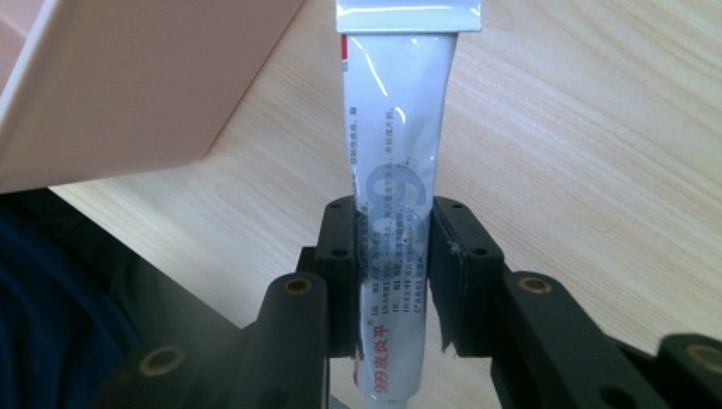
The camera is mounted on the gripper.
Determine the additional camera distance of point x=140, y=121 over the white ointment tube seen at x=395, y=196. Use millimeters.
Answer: around 54 millimetres
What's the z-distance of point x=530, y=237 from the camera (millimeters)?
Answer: around 203 millimetres
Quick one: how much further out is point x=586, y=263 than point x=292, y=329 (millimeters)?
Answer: around 140 millimetres
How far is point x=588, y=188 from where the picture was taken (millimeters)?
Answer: around 193 millimetres
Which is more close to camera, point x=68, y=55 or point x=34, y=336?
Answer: point x=68, y=55
